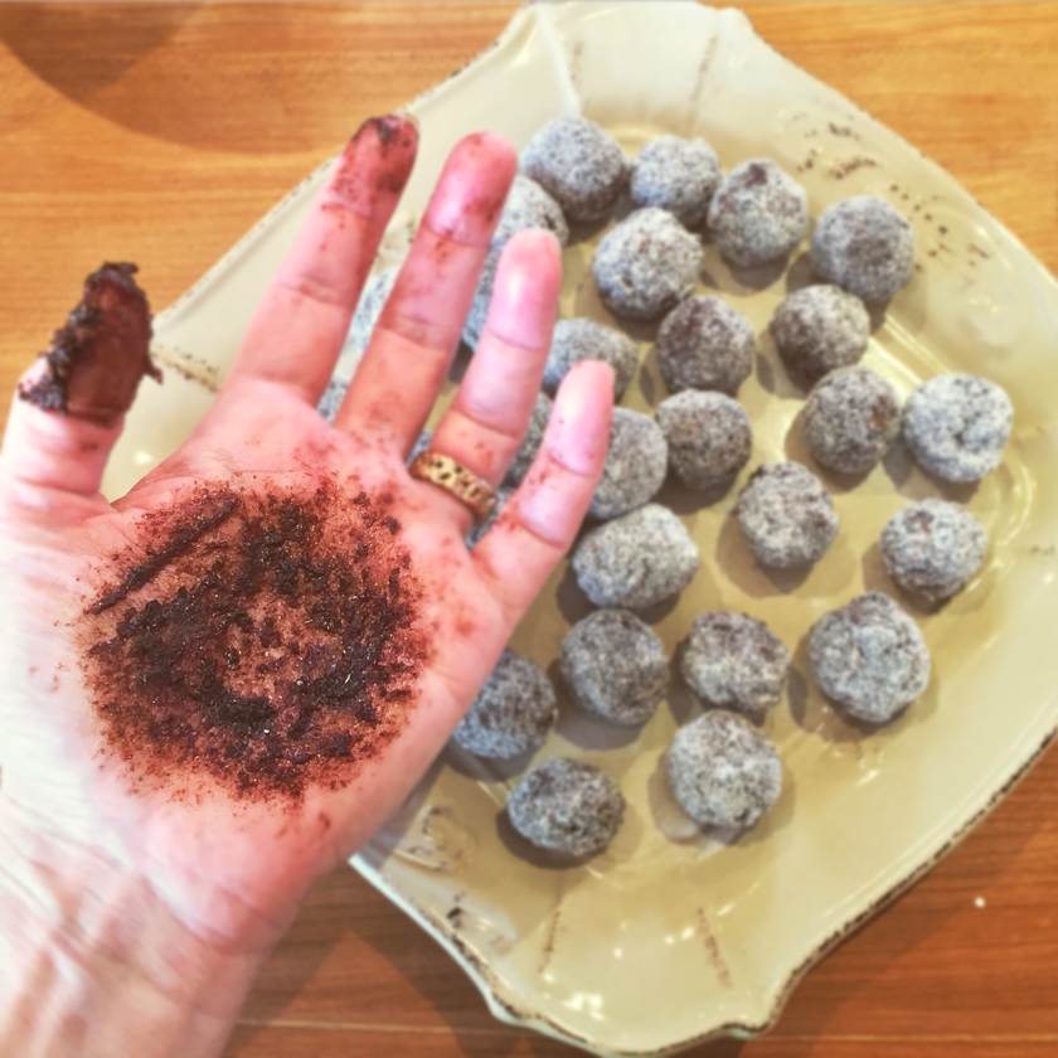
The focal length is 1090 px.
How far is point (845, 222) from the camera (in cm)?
29.6
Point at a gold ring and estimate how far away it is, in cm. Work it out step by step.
Position in the image: (456, 483)
Edge pixels: (416, 456), (495, 508)
Apparent span = sqrt((495 - 416)^2 + (508 - 456)^2) = 95 px
Real span ≈ 2.2 cm
Distance = focal length * real span / apparent span = 1090 * 2.2 / 95 = 25.2 cm
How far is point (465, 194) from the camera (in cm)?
24.7
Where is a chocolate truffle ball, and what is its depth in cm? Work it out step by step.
Position in the image: (869, 658)
Edge pixels: (839, 610), (902, 709)
Apparent span = sqrt((902 - 839)^2 + (709 - 610)^2) = 117 px
Real span ≈ 2.9 cm
Distance = focal length * real span / apparent span = 1090 * 2.9 / 117 = 27.0 cm
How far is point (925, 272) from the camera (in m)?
0.307
